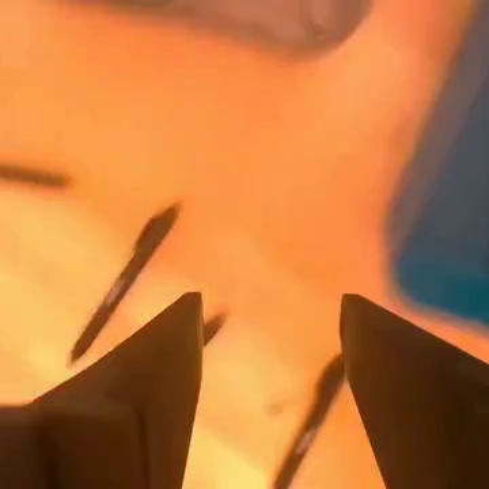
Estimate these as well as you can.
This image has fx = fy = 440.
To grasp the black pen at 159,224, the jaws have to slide left.
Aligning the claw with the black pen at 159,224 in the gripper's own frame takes 6.0 centimetres left and 3.4 centimetres down.
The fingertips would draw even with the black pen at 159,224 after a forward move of 17.4 centimetres.
